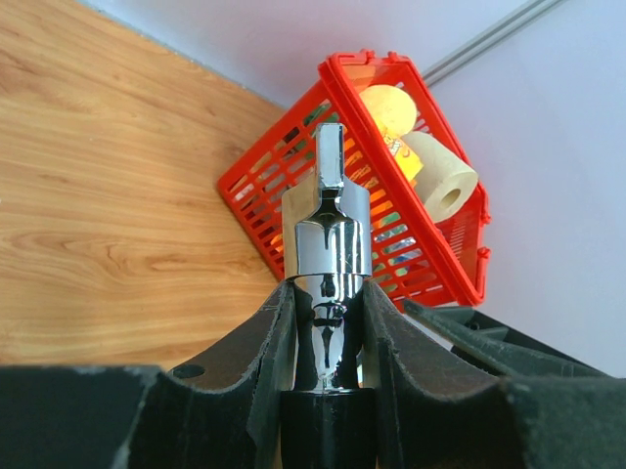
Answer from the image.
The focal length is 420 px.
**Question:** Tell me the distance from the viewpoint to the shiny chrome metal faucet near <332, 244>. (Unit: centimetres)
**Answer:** About 12.4 centimetres.

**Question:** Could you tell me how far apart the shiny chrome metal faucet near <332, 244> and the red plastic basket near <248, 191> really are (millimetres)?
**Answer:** About 437 millimetres.

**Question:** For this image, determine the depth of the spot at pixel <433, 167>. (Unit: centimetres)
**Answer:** About 59.2 centimetres.

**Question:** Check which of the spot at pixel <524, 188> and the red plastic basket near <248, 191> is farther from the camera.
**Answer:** The spot at pixel <524, 188>.

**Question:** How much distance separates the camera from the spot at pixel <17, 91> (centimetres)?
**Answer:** About 41.1 centimetres.

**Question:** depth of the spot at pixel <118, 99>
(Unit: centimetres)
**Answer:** About 51.0 centimetres.

